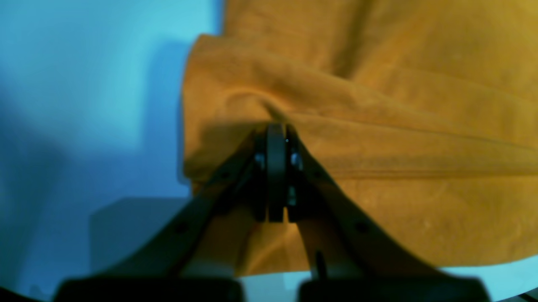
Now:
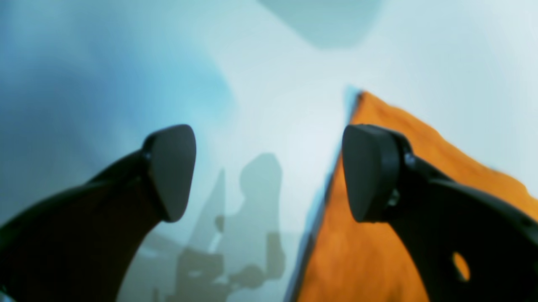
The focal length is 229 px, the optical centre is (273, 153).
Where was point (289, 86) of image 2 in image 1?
out of view
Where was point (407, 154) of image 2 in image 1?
on the gripper
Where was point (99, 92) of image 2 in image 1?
out of view
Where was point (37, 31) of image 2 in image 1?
out of view
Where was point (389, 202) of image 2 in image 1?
on the gripper
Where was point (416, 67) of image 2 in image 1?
out of view
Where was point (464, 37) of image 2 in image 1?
out of view
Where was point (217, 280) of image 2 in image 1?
out of view
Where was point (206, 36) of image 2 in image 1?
out of view
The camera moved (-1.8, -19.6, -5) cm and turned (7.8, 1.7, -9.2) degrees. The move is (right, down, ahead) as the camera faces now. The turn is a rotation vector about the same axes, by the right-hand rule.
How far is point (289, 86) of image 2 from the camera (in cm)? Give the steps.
Same point in image 1: out of view, so can't triangulate
Depth ≈ 20.4 cm
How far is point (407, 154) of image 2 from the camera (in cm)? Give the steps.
Same point in image 1: it moves with the camera, so can't triangulate
Depth ≈ 6.9 cm
